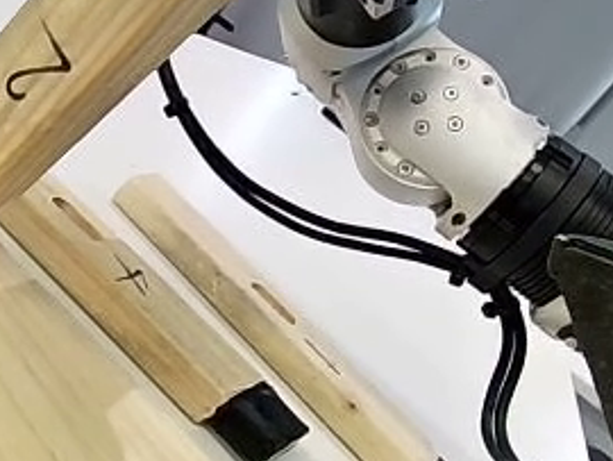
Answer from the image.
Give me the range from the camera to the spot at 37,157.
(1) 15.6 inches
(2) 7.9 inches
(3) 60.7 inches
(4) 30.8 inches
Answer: 2
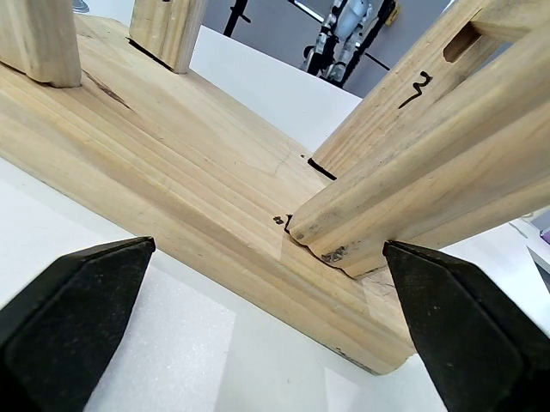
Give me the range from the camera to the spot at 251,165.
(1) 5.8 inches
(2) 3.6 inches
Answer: 1
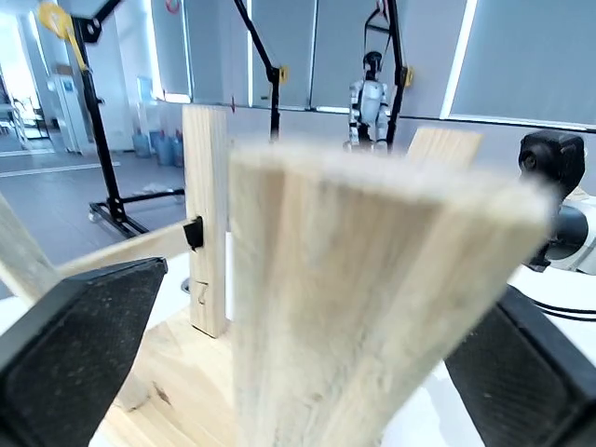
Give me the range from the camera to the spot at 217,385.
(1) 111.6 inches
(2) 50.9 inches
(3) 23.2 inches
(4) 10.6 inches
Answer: 4
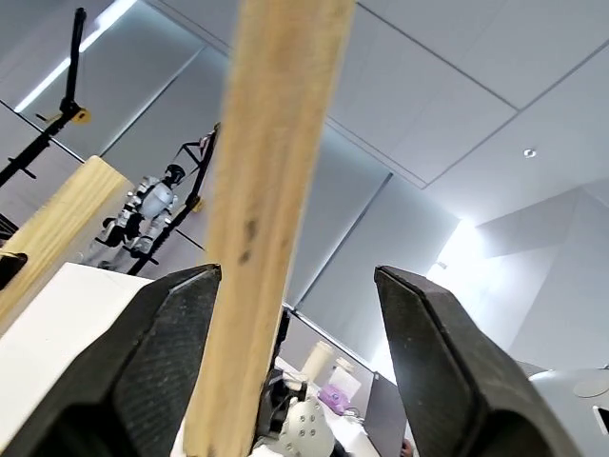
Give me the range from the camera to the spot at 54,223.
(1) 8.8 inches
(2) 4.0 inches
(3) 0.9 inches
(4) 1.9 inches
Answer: 1
